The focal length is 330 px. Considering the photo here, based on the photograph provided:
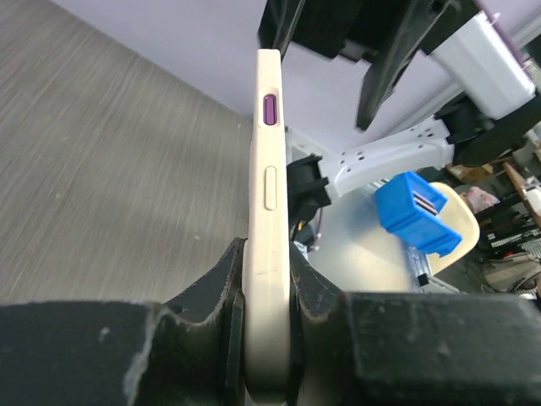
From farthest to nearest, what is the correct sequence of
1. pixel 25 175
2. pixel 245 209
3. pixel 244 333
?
pixel 245 209 > pixel 25 175 > pixel 244 333

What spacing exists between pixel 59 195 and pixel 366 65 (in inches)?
24.46

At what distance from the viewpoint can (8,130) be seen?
0.421 m

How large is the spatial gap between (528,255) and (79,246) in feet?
13.103

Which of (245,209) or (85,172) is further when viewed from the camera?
(245,209)

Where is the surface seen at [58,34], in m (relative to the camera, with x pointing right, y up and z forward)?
(-0.359, 0.288, 0.555)

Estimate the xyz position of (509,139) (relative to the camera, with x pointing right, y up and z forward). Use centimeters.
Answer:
(31.9, 8.7, 44.0)

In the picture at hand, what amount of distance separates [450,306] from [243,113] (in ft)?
2.576

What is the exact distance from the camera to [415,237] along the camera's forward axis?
2.907ft

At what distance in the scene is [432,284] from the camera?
837mm

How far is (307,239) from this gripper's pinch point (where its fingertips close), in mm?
520

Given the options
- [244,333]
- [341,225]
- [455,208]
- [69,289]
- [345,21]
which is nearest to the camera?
[244,333]

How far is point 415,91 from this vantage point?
74.7 cm

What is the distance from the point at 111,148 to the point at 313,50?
1.228 ft

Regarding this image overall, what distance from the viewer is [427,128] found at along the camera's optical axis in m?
0.488

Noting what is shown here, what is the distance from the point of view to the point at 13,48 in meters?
0.487

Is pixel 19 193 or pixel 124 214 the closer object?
pixel 19 193

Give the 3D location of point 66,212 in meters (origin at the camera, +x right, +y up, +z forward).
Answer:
(-0.256, -0.010, 0.412)

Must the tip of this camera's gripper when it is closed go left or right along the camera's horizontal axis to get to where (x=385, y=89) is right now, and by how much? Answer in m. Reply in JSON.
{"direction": "right", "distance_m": 0.069}

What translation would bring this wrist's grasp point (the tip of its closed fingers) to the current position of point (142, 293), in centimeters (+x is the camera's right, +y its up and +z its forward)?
(-16.0, -9.3, 26.8)

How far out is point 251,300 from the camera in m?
0.083

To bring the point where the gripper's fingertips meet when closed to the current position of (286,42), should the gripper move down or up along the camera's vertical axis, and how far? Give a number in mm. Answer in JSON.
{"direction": "up", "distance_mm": 111}

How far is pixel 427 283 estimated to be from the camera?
82.9 centimetres

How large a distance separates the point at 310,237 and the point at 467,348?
2.109ft

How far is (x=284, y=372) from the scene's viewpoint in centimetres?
7.8

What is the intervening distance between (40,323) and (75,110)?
56.1 cm

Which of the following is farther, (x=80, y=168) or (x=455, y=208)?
(x=455, y=208)
